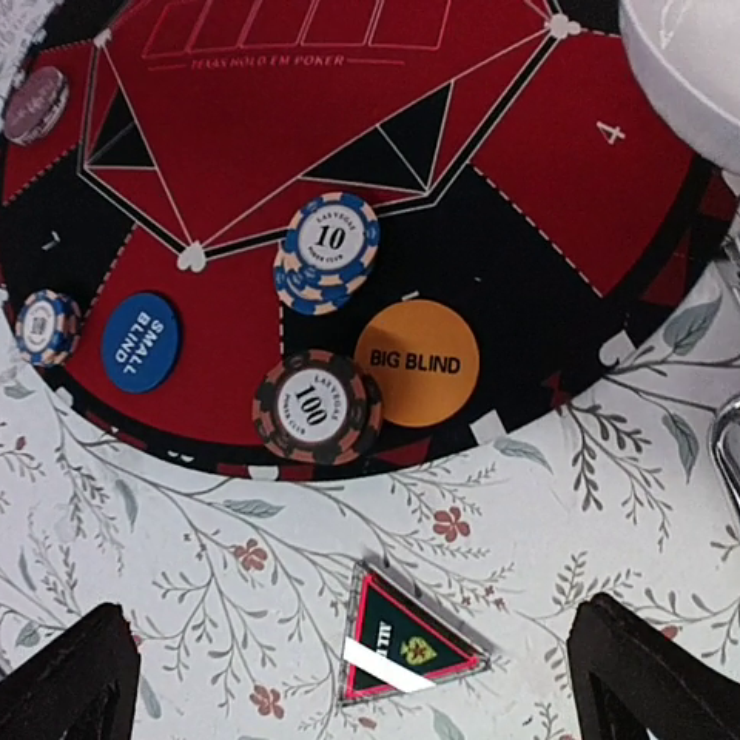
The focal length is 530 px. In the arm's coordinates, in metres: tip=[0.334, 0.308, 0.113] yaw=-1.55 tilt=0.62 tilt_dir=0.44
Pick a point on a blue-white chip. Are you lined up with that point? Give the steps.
Blue-white chip: pixel (144, 332)
Spot straight below the gripper: (430, 533)
Offset right in the image ≈ -0.131 m
Offset up in the image ≈ 0.089 m
Image right, in the arm's axes = (cos(yaw), sin(yaw)) = (cos(-1.55), sin(-1.55)) = (0.021, -1.000)
Image up, in the arm's axes = (-sin(yaw), cos(yaw)) = (1.000, 0.021)
Move = offset right * image right + offset up * image up = -0.131 * (0.021, -1.000) + 0.089 * (1.000, 0.021) = (0.086, 0.133) m
Target = tip + move = (0.334, 0.308) + (0.086, 0.133) = (0.420, 0.441) m
Length of the move = sqrt(0.086^2 + 0.133^2) = 0.158 m
Lined up (within 0.02 m)? 0.158 >= 0.02, so no
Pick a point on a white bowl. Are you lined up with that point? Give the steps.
White bowl: pixel (694, 76)
Spot straight below the gripper: (430, 533)
Offset right in the image ≈ 0.107 m
Offset up in the image ≈ 0.148 m
Image right, in the arm's axes = (cos(yaw), sin(yaw)) = (cos(-1.55), sin(-1.55)) = (0.021, -1.000)
Image up, in the arm's axes = (-sin(yaw), cos(yaw)) = (1.000, 0.021)
Move = offset right * image right + offset up * image up = 0.107 * (0.021, -1.000) + 0.148 * (1.000, 0.021) = (0.150, -0.104) m
Target = tip + move = (0.334, 0.308) + (0.150, -0.104) = (0.484, 0.204) m
Length of the move = sqrt(0.150^2 + (-0.104)^2) = 0.183 m
Lined up (within 0.02 m)? 0.183 >= 0.02, so no
